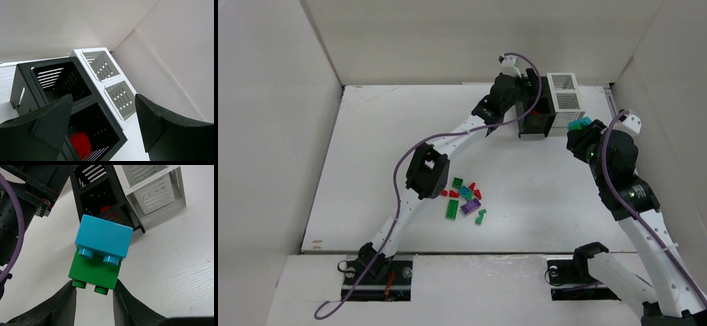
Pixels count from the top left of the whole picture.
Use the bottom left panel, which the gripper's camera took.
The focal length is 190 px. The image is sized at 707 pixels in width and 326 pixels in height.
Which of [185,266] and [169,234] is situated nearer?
[185,266]

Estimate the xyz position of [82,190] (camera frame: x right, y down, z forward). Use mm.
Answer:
(-56, -123, 429)

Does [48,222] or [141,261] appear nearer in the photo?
[141,261]

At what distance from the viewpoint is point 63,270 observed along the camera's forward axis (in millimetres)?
540

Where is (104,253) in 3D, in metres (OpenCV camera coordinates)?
(-0.002, 0.005, 0.116)

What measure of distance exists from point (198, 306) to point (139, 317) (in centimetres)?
33.5

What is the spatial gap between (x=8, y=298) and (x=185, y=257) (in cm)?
56.5

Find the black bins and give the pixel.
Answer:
(86,180)

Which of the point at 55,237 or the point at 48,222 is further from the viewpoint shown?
the point at 48,222

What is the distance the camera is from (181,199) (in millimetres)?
435

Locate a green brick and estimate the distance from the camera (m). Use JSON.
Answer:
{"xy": [93, 271], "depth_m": 0.124}

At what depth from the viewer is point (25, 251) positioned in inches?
25.83

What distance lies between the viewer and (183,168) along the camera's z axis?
48.6cm

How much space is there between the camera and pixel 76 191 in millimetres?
440

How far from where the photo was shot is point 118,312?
0.109 m

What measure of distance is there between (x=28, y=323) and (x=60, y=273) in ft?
1.612

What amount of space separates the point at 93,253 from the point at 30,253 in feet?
1.913

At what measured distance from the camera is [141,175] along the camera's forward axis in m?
0.441

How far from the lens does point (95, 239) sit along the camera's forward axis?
11.3cm

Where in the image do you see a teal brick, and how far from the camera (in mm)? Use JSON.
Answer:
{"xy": [104, 241], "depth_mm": 113}
